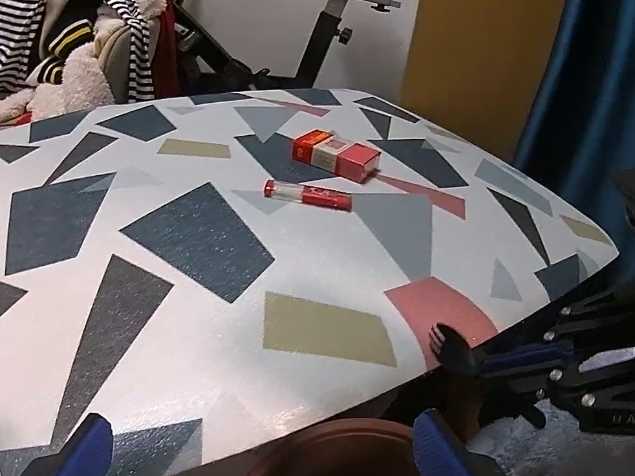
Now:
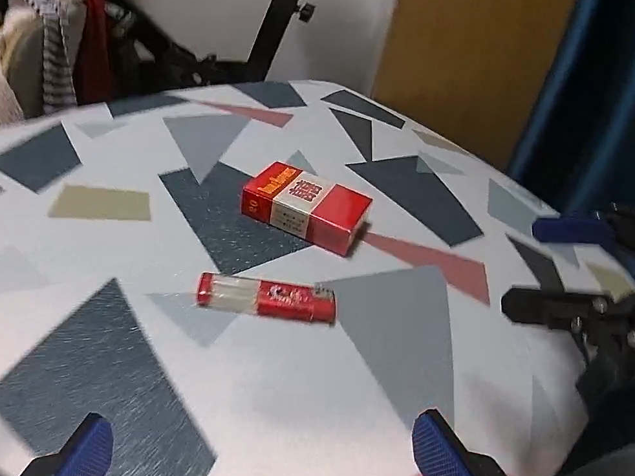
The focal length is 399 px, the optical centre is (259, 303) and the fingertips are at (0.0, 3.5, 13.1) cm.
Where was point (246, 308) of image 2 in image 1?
[294, 198]
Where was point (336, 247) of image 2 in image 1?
[354, 176]
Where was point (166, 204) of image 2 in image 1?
[240, 150]
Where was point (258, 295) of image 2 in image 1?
[302, 191]
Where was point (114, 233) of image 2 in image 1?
[205, 162]
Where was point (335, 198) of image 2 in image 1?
[355, 149]
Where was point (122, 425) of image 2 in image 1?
[214, 244]
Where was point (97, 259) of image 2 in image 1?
[196, 173]
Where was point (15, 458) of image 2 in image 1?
[140, 256]
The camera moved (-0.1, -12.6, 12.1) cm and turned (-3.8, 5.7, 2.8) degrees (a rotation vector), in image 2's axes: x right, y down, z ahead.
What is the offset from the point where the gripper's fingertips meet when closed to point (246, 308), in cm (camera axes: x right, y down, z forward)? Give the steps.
Same point in image 1: (294, 198)
Lens distortion: small
Corrected for the turn = (294, 198) rotated by (3.8, -5.7, -2.8) degrees = (249, 169)
Shift in y = 169 − 308 = -139 px
Pixels from centre = 169 − 303 = -134 px
Depth = (focal length × move down − pixels from centre × move ahead) ÷ shift = (399 × (-12.6) − (-134) × 12.1) ÷ (-139) = (-5027.4 − (-1621.4)) ÷ (-139) = -3406 ÷ (-139) = 24.5 cm
Right of the camera = (x − centre x) × depth ÷ focal length = (246 − 259) × 24.5 ÷ 399 = -0.8 cm
Down from the camera = (y − centre y) × depth ÷ focal length = (308 − 303) × 24.5 ÷ 399 = 0.3 cm
From the fingertips = (right, down, depth) − fingertips = (-0.8, 0.3, 24.5) − (0.0, 3.5, 13.1) = (-0.8, -3.2, 11.4) cm
Is that point where the fingertips would close? no
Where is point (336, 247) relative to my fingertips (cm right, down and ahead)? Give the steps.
Same point in image 1: (354, 176)
Lens distortion: too large to triangulate
Depth ≈ 28.0 cm
Right of the camera = (x − centre x) × depth ÷ focal length = (336 − 259) × 28.0 ÷ 399 = 5.4 cm
Down from the camera = (y − centre y) × depth ÷ focal length = (247 − 303) × 28.0 ÷ 399 = -3.9 cm
From the fingertips = (right, down, depth) − fingertips = (5.4, -3.9, 28.0) − (0.0, 3.5, 13.1) = (5.4, -7.4, 14.9) cm
Is that point where the fingertips would close? no
